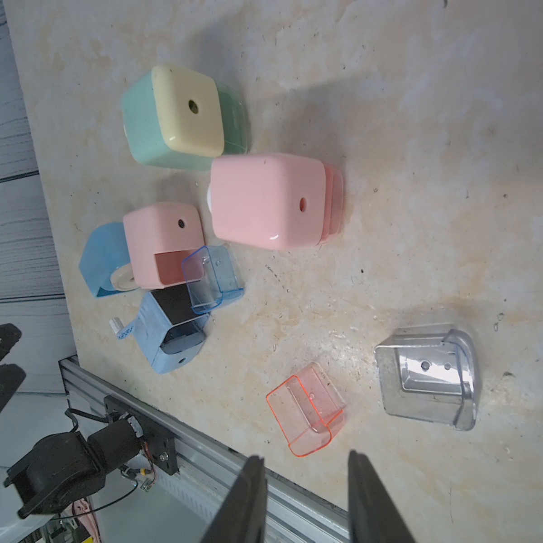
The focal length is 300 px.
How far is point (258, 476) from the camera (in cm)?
8.4
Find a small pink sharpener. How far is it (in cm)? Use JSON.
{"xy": [162, 229], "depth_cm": 29.4}
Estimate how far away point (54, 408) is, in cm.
65.8
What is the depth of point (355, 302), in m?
0.249
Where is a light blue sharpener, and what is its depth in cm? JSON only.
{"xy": [105, 261], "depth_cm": 35.8}
